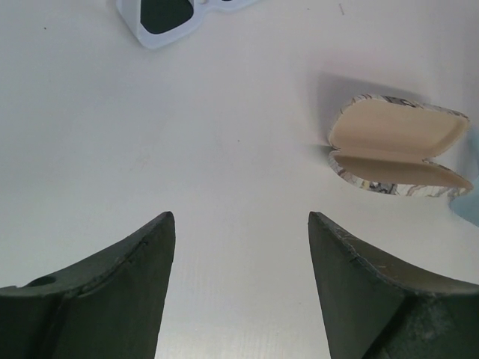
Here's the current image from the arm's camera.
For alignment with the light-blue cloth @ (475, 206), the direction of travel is right.
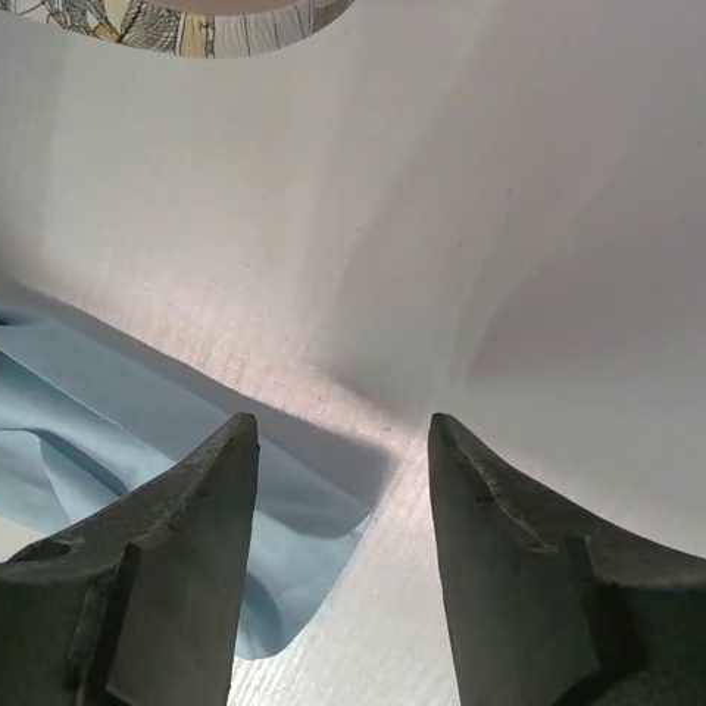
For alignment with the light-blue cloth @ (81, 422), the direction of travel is left.
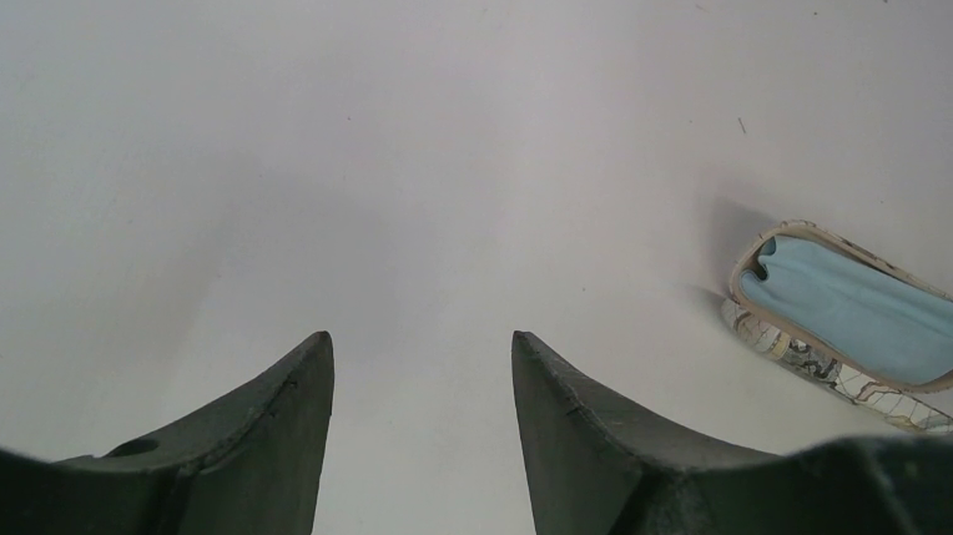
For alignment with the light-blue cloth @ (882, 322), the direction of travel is right.
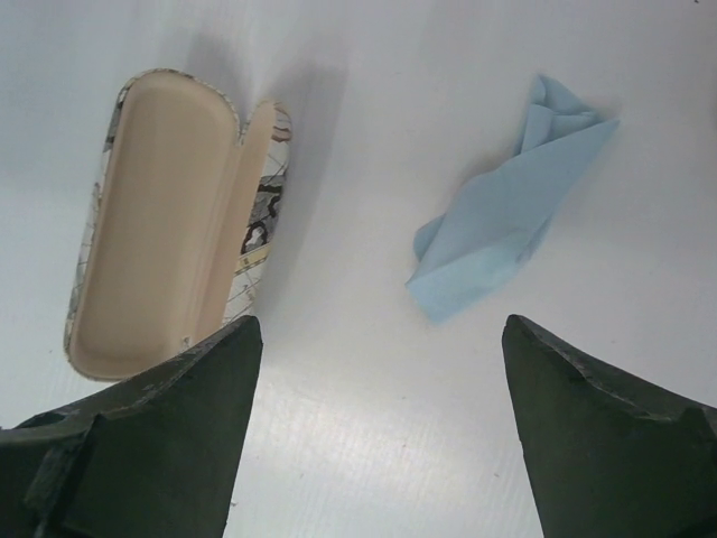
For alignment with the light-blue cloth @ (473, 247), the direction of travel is right.
